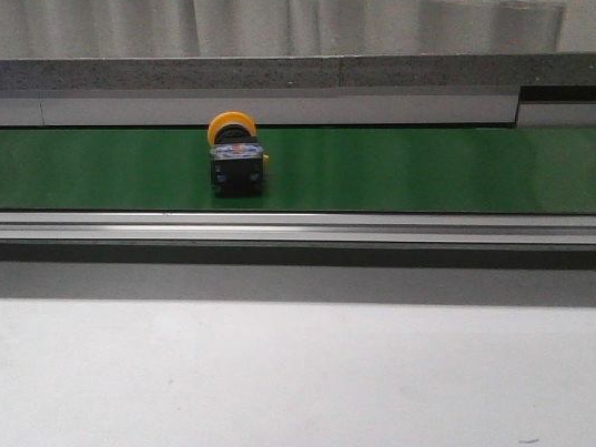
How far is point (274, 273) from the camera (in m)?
0.41
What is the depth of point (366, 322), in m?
0.36
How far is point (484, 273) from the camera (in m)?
0.40
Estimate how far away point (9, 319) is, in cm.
36.4
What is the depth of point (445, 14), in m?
1.30
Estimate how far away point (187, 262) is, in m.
0.42
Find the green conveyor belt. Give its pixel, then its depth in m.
(77, 170), 0.419 m
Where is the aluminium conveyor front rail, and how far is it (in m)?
(77, 227), 0.369 m
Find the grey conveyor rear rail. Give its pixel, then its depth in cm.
(584, 107), 66.9 cm
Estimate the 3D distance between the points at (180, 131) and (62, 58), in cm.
26.1
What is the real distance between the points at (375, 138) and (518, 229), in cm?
14.4
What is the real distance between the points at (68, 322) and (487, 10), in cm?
118.1
